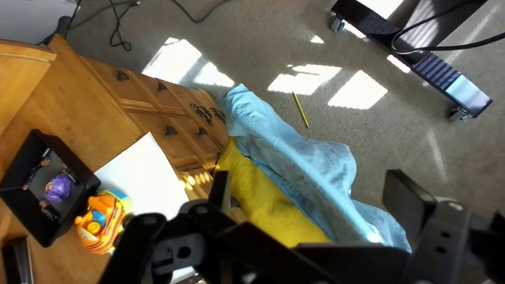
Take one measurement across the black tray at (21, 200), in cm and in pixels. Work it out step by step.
Real size ≈ 17.7 cm
Edges: (15, 215), (75, 155)
Size in the image = √((75 − 15)² + (215 − 155)²) = 85 px
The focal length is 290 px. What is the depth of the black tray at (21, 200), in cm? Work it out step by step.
Depth = focal length × real size / size in the image = 290 × 17.7 / 85 = 60.4 cm
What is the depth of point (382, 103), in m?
1.11
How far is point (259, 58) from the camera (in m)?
1.25
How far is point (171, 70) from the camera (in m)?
1.38
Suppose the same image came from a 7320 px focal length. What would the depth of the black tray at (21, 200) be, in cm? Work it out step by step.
Depth = focal length × real size / size in the image = 7320 × 17.7 / 85 = 1524.3 cm
